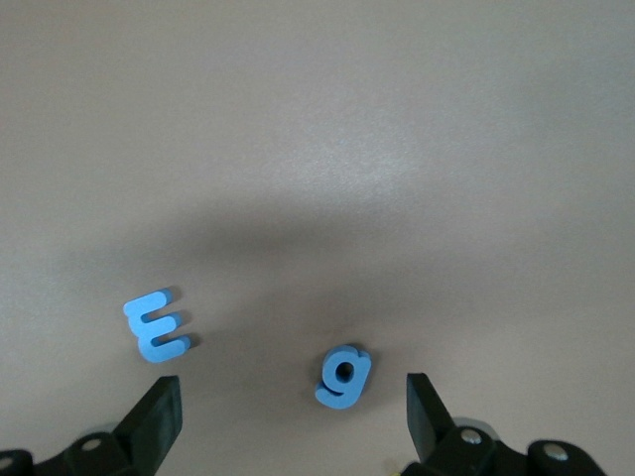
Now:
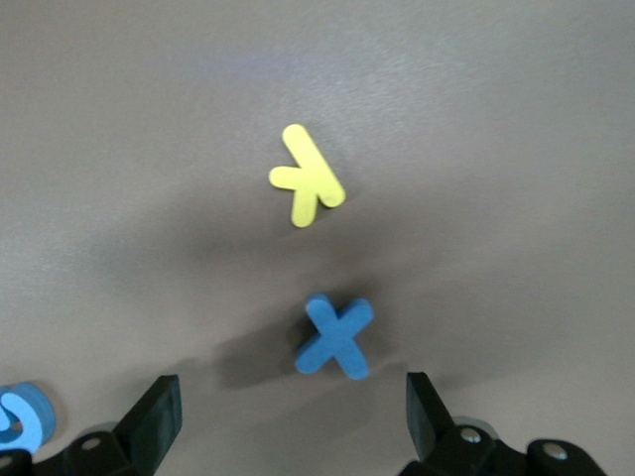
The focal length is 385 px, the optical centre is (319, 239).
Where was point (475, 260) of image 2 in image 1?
out of view
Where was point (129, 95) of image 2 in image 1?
[290, 448]
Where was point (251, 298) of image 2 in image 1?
out of view
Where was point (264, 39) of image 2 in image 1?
[385, 422]
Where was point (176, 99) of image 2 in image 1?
[322, 453]
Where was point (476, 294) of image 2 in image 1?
out of view
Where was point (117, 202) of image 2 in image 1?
out of view
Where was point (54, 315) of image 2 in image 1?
out of view
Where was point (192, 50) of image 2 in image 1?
[337, 424]
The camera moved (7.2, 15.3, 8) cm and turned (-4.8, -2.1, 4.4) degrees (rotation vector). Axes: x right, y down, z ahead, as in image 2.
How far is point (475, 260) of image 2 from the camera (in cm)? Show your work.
Same point in image 1: out of view, so can't triangulate
Depth ≈ 15.1 cm
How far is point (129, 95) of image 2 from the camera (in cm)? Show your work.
Same point in image 1: (290, 448)
Lens distortion: small
Corrected for the turn = (290, 448) rotated by (4.8, 2.1, -4.4) degrees = (319, 409)
Parallax in y = 409 − 95 = 314 px
Pixels from centre = 409 − 239 = 170 px
Depth = (focal length × move down − pixels from centre × move ahead) ÷ parallax = (385 × 15.3 − 170 × 8) ÷ 314 = (5890.5 − 1360) ÷ 314 = 4530.5 ÷ 314 = 14.4 cm
